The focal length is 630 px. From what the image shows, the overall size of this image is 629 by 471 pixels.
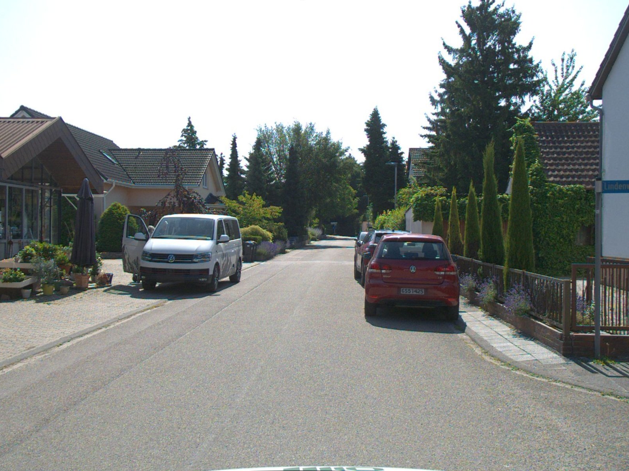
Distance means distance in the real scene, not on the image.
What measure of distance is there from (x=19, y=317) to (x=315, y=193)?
49833 mm

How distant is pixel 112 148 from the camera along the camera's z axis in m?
42.7

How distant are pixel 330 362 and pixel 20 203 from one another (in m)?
18.5

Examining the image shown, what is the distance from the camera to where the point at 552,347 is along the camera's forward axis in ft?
28.3

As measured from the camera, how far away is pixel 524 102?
160 feet

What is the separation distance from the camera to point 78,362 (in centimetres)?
780

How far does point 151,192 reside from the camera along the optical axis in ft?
128

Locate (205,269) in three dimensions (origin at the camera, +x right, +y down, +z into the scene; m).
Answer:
(-2.67, 0.79, 15.51)

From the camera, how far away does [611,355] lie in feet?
26.6

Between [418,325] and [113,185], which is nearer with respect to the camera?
[418,325]

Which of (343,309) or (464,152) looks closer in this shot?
(343,309)

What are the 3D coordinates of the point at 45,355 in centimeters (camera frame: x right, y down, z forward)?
(-354, 151, 830)

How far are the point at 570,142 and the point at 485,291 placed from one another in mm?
14313

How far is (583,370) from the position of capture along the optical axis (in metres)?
7.42

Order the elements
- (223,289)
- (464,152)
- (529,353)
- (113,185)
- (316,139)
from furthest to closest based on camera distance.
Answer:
(316,139), (464,152), (113,185), (223,289), (529,353)

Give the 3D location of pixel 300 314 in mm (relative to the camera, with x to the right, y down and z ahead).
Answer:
(-266, 1396, 11769)

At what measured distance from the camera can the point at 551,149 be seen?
2387 cm

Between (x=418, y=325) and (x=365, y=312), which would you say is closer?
(x=418, y=325)

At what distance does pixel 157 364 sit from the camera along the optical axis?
24.9 ft

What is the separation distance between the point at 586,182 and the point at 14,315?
18856 mm

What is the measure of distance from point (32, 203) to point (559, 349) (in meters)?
19.5

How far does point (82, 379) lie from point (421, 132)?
56.6 m

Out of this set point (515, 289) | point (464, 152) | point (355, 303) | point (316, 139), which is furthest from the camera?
point (316, 139)
